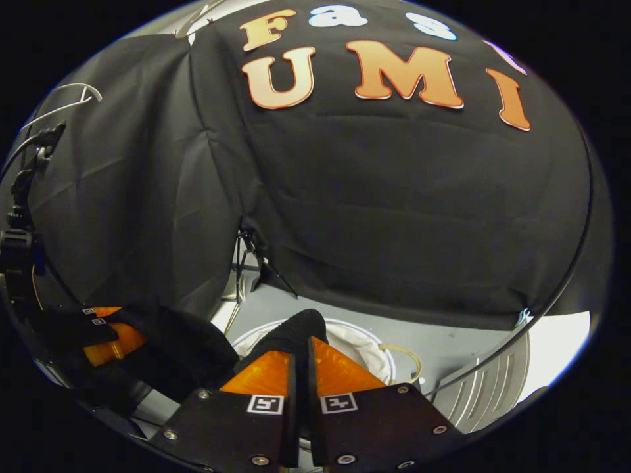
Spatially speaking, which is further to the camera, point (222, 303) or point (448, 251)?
point (222, 303)

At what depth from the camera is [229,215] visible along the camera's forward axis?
3.310 ft

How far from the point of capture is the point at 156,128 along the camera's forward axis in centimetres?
62.1

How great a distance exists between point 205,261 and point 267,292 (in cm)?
41.1

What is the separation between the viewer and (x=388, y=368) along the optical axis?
0.352 m

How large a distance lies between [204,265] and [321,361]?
40.10 inches

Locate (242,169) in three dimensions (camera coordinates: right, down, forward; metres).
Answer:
(-0.353, -0.379, 0.942)

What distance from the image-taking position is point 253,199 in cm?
99.1

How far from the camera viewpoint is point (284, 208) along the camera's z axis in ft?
3.131

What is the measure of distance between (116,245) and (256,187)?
2.384 feet

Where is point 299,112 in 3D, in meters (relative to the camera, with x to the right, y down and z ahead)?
(-0.052, -0.568, 0.712)

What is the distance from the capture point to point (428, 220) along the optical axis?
724 millimetres

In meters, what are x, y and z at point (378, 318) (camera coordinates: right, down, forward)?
(0.328, 0.466, 0.955)

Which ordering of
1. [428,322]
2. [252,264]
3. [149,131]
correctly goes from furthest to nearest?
[252,264] → [428,322] → [149,131]

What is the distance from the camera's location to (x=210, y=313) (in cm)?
102.5

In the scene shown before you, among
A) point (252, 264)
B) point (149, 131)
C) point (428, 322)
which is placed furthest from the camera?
point (252, 264)

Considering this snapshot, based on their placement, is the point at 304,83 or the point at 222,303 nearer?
the point at 304,83

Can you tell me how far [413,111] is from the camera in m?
0.550

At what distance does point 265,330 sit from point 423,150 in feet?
2.698

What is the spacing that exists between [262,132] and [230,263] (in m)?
0.777

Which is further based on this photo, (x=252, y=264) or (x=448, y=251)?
(x=252, y=264)

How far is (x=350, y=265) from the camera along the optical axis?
3.106ft

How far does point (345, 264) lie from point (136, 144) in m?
1.145
